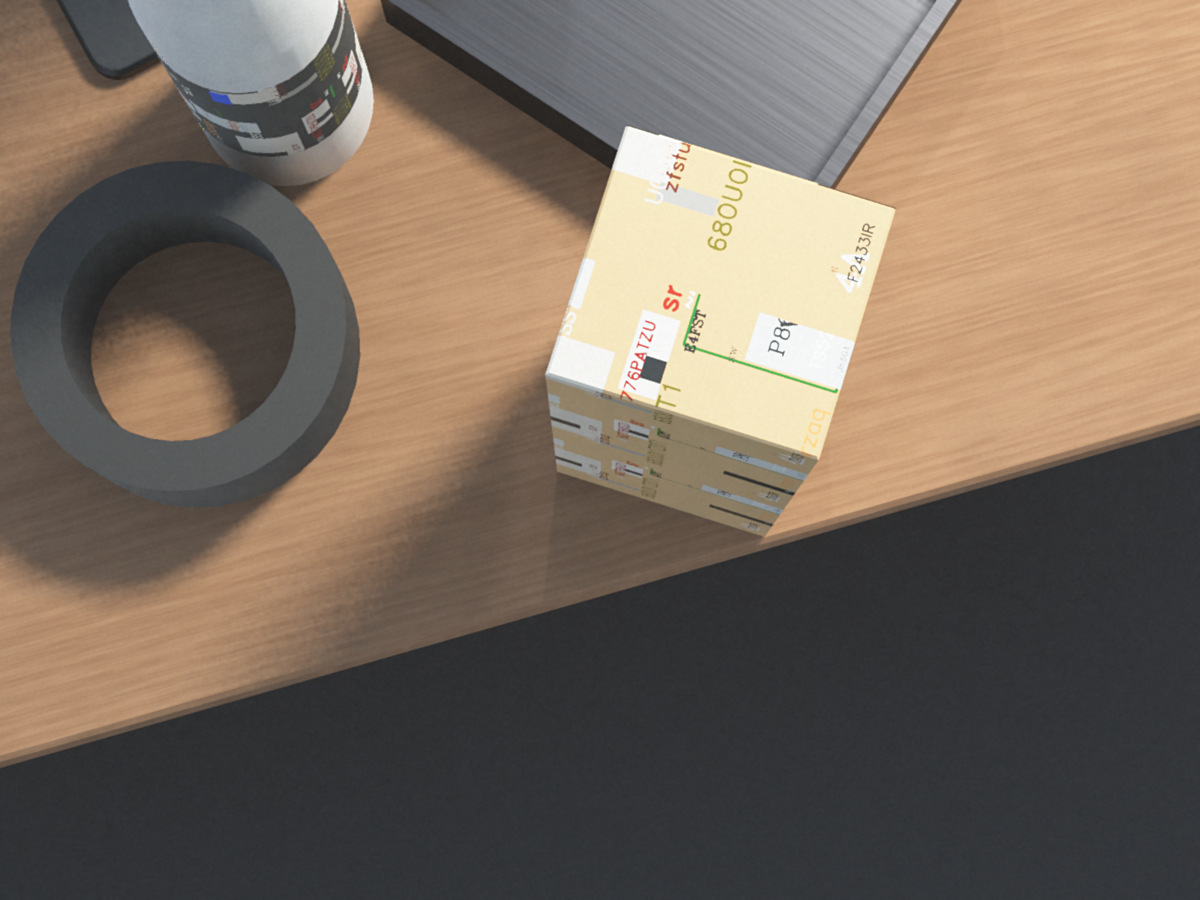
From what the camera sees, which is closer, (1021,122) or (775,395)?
(775,395)

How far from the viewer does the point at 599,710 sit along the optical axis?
5.375 ft

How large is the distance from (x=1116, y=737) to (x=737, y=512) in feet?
3.042

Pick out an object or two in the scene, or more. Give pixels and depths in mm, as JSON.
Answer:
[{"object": "box", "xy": [710, 330], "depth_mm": 626}]

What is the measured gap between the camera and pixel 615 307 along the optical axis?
2.057 ft

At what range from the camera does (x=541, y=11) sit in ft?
2.763

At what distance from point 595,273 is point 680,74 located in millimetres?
229

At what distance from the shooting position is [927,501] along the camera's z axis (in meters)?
0.844

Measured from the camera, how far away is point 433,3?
0.842m

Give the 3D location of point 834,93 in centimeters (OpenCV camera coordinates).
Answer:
(8.1, -12.3, 83.8)

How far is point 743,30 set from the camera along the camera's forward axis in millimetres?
841

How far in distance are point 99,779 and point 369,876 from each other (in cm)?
19.4

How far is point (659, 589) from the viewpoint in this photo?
165.0cm

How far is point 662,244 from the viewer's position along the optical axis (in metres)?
0.629

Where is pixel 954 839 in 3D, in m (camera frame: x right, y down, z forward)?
(0.238, 0.262, 1.627)

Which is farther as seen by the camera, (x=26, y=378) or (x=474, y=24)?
(x=474, y=24)

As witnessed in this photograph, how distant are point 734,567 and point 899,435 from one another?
2.725ft
